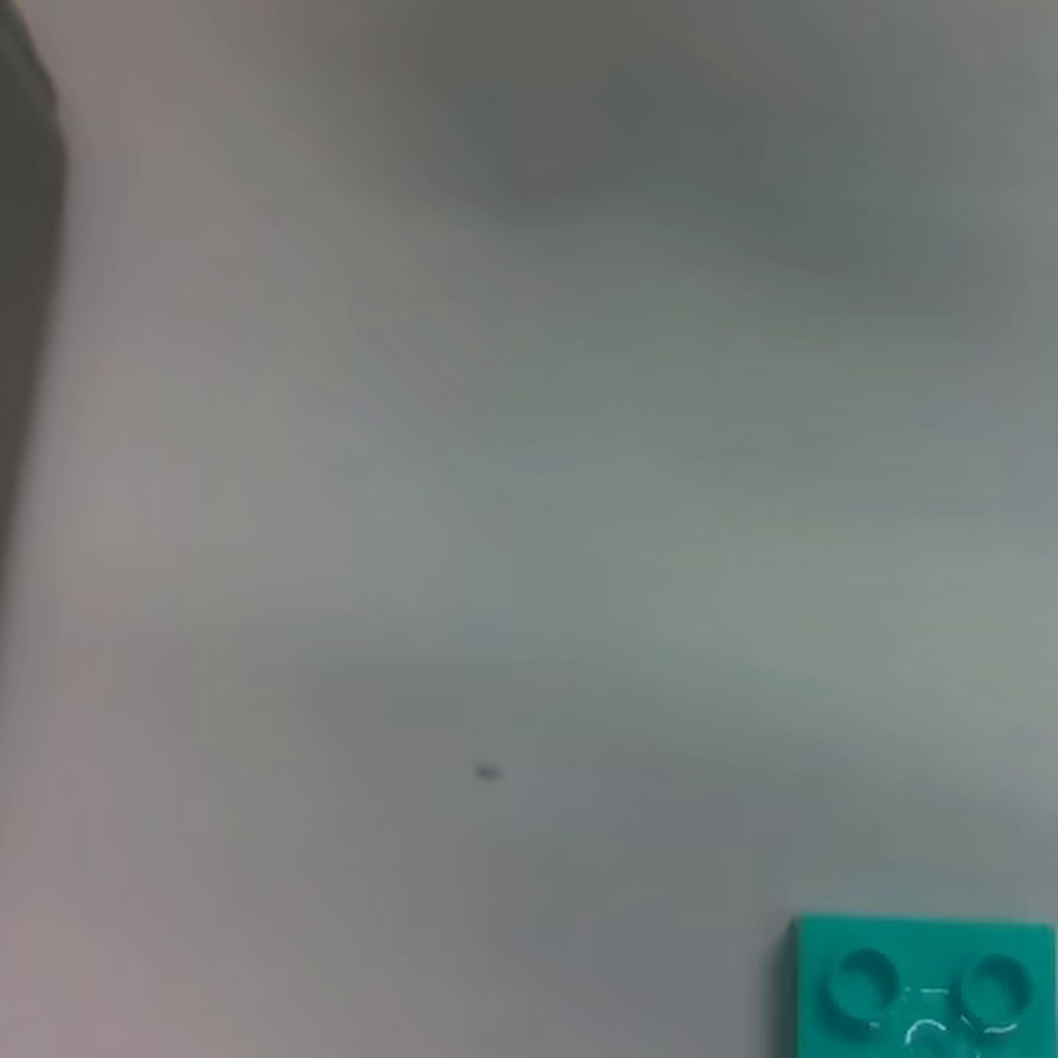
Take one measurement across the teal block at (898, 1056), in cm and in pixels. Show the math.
True span: about 3.1 cm
Endpoints: (789, 1056), (1056, 1056)
Apparent span = 1056 - 789 = 267 px
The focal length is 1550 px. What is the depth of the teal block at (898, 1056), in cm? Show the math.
Distance from the camera = focal length * true span / apparent span = 1550 * 3.1 / 267 = 18.0 cm
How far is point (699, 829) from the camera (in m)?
0.201
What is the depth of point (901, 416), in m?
0.213
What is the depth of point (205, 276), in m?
0.220
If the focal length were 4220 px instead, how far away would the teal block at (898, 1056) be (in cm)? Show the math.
Distance from the camera = focal length * true span / apparent span = 4220 * 3.1 / 267 = 49.0 cm
